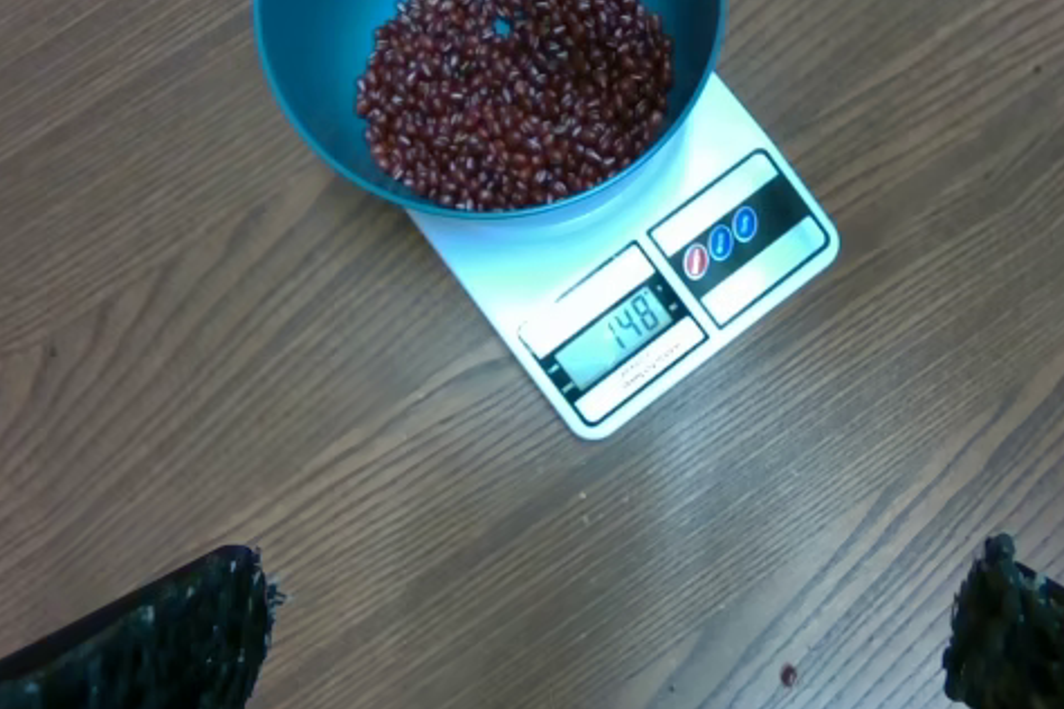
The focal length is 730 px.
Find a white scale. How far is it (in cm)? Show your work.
Position in the image: (618, 286)
Edges: (499, 332), (766, 134)
Size in the image = √((766 − 499)² + (332 − 134)²) = 332 px
Actual size ≈ 15.3 cm
Distance from the camera = focal length × actual size ÷ size in the image = 730 × 15.3 ÷ 332 = 33.6 cm
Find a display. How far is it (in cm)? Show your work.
Position in the image: (618, 333)
Edges: (568, 373), (659, 302)
Size in the image = √((659 − 568)² + (373 − 302)²) = 115 px
Actual size ≈ 5.2 cm
Distance from the camera = focal length × actual size ÷ size in the image = 730 × 5.2 ÷ 115 = 33.0 cm
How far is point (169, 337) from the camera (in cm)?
34.3
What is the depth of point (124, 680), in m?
0.07
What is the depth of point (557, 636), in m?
0.33
